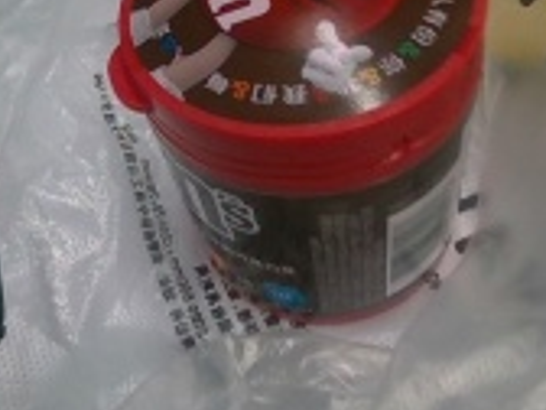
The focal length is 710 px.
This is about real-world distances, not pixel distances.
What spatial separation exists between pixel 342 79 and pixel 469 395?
0.190 feet

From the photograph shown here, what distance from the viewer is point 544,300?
0.144 m

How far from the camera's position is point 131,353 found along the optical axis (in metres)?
0.164

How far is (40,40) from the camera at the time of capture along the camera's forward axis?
195 mm

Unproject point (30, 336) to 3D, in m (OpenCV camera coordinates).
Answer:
(-0.055, 0.030, 0.163)

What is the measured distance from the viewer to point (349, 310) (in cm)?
15.6

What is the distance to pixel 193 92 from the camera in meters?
0.110

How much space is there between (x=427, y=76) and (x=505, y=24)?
7.6 cm

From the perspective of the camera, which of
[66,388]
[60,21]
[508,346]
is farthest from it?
[60,21]

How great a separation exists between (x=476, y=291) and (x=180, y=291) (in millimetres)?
69

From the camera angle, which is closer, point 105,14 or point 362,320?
point 362,320

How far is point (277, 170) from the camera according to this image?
11.1cm

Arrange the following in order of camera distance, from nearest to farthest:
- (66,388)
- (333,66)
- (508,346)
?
(333,66), (508,346), (66,388)

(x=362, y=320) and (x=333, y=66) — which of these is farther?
(x=362, y=320)

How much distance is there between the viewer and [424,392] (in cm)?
12.5

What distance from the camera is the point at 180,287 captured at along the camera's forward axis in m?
0.173

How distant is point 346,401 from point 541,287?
49 millimetres

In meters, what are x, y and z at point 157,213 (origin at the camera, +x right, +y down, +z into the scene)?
(-0.030, 0.002, 0.186)

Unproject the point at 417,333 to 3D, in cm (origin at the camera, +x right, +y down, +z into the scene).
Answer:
(3.2, 2.8, 15.8)

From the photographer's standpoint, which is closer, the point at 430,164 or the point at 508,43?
the point at 430,164

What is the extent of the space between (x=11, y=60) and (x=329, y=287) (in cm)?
10.7

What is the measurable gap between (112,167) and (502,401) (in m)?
0.114

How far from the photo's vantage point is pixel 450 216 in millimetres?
148
